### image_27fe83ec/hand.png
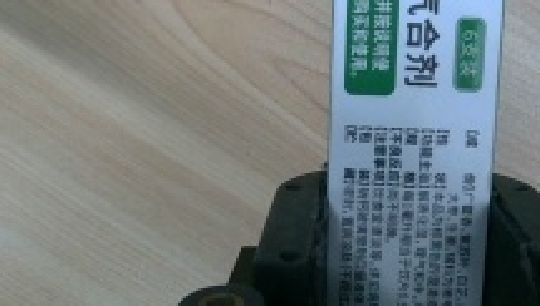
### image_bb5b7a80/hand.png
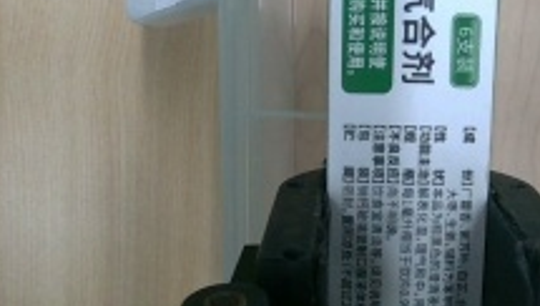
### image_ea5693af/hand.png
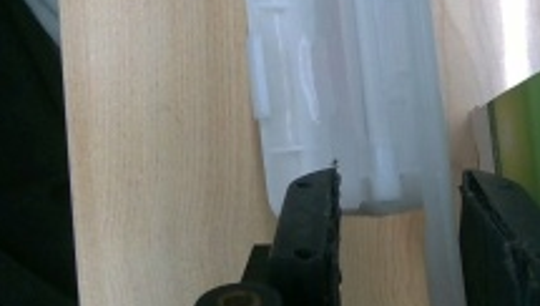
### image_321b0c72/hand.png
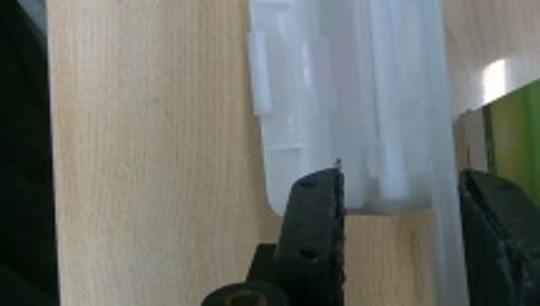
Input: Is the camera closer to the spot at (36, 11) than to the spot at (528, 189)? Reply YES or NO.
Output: NO
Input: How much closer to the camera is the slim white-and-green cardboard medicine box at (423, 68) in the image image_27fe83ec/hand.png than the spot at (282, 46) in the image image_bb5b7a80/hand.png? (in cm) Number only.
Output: 13.0
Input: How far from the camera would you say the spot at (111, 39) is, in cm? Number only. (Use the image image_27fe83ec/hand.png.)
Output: 19.3
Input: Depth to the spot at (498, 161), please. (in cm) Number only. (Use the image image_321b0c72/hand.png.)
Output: 12.8
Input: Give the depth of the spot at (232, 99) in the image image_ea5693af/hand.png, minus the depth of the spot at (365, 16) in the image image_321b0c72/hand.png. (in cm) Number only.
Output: 10.3
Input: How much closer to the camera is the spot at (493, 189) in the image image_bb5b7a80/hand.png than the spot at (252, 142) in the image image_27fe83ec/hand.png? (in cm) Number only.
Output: 9.4
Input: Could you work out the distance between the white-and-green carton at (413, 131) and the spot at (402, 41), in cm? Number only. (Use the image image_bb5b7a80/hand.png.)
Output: 1.5
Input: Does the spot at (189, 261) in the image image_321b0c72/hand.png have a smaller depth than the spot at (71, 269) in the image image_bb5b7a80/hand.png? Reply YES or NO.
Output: YES
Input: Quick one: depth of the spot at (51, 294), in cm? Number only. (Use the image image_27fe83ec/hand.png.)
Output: 20.4
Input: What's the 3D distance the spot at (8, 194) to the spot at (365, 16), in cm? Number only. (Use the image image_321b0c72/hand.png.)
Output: 21.2
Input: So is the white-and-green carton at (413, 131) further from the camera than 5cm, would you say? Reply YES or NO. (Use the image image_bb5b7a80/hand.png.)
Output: YES
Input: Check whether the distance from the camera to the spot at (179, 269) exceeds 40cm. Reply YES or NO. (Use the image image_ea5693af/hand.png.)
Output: NO
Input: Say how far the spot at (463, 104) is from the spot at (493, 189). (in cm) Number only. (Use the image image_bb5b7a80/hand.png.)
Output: 1.7
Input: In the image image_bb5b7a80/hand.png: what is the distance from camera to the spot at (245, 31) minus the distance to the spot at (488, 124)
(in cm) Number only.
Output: 13.3
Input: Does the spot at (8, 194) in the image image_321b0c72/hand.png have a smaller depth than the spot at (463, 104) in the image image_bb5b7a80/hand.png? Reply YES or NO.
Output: NO
